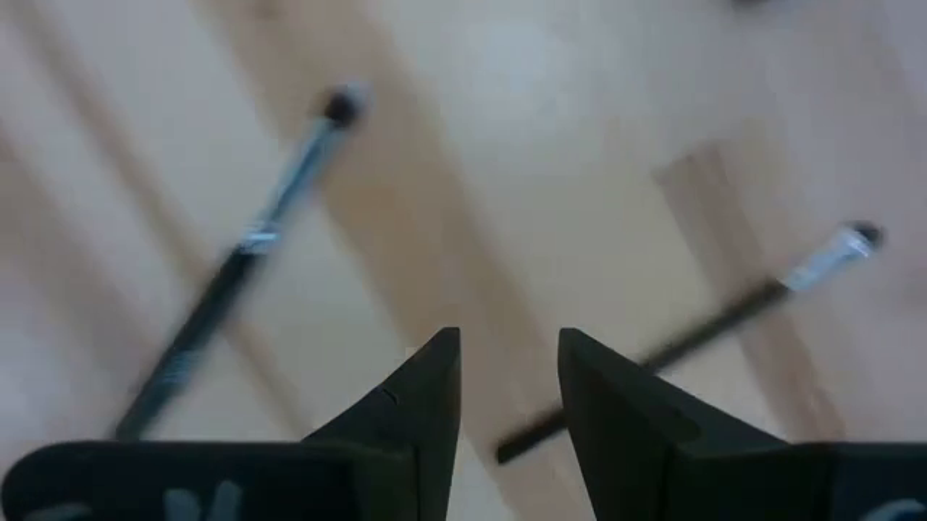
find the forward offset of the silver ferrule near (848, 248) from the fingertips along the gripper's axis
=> 4.9 cm forward.
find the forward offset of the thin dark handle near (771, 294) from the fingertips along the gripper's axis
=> 4.3 cm forward.
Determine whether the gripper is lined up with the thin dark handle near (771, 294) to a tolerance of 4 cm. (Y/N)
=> N
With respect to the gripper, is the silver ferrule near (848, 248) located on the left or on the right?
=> My answer: right.
